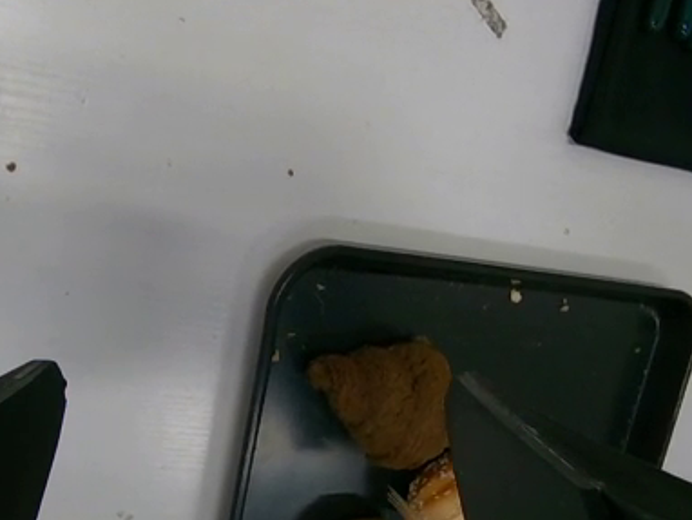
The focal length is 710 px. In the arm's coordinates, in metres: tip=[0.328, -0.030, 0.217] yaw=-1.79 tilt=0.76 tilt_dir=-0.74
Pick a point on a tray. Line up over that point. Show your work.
Tray: pixel (569, 352)
Spot straight below the gripper: (81, 243)
Gap right in the picture ≈ 0.319 m
Gap up in the picture ≈ -0.095 m
Picture right, in the arm's axes = (cos(yaw), sin(yaw)) = (cos(-1.79), sin(-1.79)) = (-0.217, -0.976)
Picture up, in the arm's axes = (-sin(yaw), cos(yaw)) = (0.976, -0.217)
Move = gap right × picture right + gap up × picture up = 0.319 × (-0.217, -0.976) + (-0.095) × (0.976, -0.217) = (-0.162, -0.291) m
New position = tip + move = (0.328, -0.030) + (-0.162, -0.291) = (0.166, -0.321) m
Length of the move = √((-0.162)² + (-0.291)²) = 0.333 m
Lined up already (within 0.02 m)? 0.333 ≥ 0.02, so no
